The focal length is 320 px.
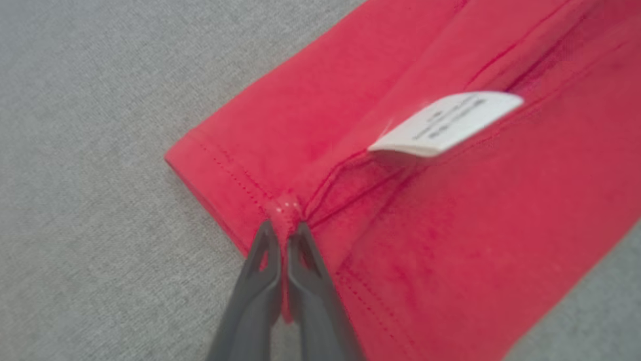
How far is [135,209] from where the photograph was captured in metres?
0.13

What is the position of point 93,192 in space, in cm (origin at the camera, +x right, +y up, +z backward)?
(-10.2, -0.5, -13.5)

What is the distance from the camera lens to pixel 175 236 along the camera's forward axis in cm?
12.8

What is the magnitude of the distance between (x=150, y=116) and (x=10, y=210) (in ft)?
0.26

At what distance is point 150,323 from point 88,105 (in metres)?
0.11

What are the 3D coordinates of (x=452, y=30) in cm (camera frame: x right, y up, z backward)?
(5.2, 6.0, -13.5)

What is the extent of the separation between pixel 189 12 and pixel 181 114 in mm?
65

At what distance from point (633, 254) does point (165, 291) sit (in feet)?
0.61

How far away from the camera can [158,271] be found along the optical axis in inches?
4.88

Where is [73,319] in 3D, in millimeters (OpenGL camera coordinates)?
(-99, -56, -118)

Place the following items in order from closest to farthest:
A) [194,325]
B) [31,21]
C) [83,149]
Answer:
[194,325] → [83,149] → [31,21]

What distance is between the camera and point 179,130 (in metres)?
0.14

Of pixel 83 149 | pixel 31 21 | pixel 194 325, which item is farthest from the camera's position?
pixel 31 21

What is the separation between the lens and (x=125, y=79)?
156mm

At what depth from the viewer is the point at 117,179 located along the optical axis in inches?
5.38

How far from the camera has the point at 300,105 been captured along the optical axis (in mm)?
128

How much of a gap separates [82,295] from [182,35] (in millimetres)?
133

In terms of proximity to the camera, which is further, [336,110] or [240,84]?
[240,84]

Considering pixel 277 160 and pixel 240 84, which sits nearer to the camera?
pixel 277 160

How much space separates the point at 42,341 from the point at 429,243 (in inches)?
6.13

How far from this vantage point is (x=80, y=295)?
0.397 feet

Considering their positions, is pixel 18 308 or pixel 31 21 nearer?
pixel 18 308

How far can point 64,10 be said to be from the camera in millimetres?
181
